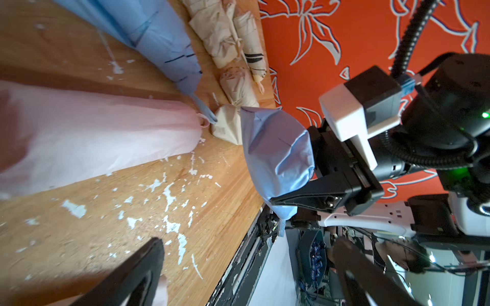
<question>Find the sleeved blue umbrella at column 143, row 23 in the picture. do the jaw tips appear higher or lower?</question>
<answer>lower</answer>
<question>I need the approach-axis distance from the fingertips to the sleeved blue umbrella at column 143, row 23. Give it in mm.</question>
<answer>~159 mm</answer>
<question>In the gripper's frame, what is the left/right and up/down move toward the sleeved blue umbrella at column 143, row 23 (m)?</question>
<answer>0.112 m left, 0.117 m up</answer>
